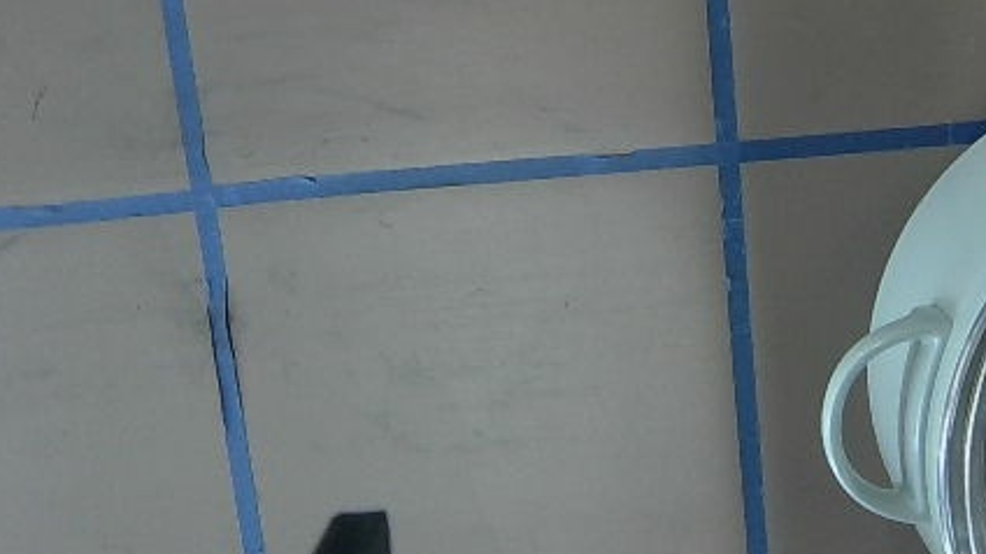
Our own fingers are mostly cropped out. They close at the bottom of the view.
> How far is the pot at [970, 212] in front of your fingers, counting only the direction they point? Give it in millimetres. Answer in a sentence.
The axial distance from the jaws to the pot at [970, 212] is 237 mm.
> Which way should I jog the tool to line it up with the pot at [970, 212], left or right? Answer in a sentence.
To line up with the pot at [970, 212], the gripper must shift right.
